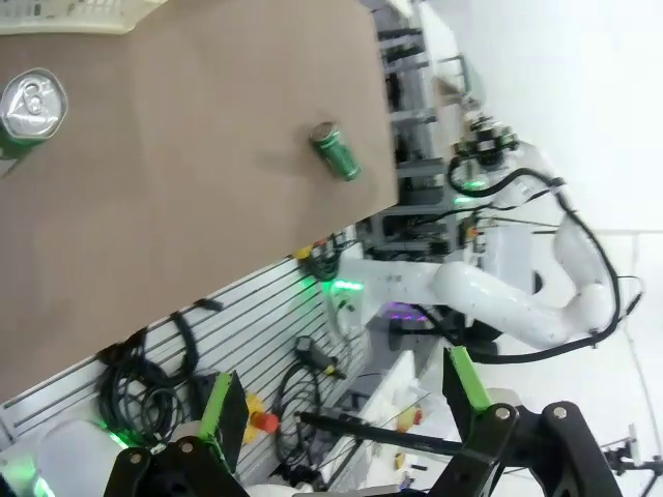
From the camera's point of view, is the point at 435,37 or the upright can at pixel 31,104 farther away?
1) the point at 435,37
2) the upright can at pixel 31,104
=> 1
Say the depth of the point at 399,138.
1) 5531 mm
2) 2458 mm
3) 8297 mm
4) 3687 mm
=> 4
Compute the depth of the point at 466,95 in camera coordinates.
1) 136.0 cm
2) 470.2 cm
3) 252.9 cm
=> 3
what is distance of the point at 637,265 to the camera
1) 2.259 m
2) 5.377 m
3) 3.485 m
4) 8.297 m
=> 3
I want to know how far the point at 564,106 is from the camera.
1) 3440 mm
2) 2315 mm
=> 1
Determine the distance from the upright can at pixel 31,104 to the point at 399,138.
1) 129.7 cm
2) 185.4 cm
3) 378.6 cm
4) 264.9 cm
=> 3
